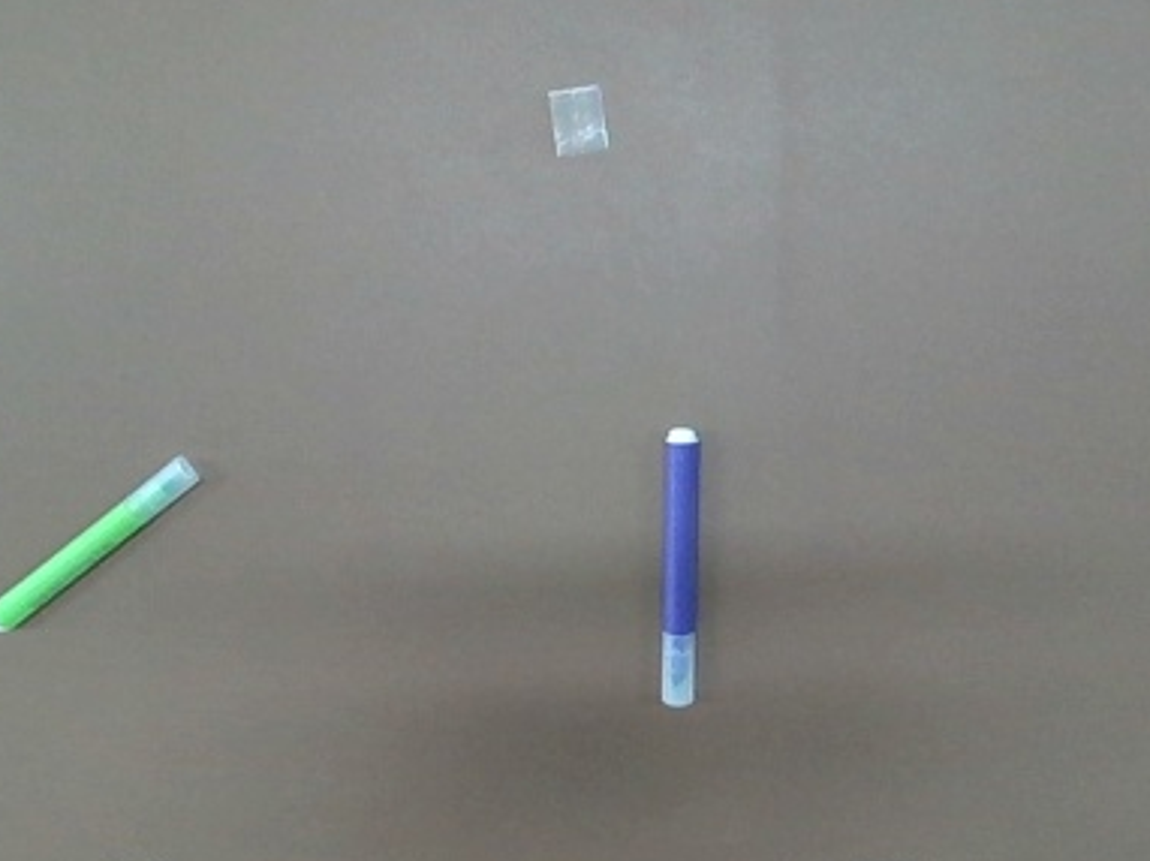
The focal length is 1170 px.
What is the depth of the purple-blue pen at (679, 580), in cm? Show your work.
Real span ≈ 13.5 cm
Edge pixels: (677, 706), (682, 429)
Apparent span = √((682 − 677)² + (706 − 429)²) = 277 px
Distance = focal length × real span / apparent span = 1170 × 13.5 / 277 = 57.0 cm
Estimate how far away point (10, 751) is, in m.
0.596
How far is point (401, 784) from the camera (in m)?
0.584
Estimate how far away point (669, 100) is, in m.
0.530
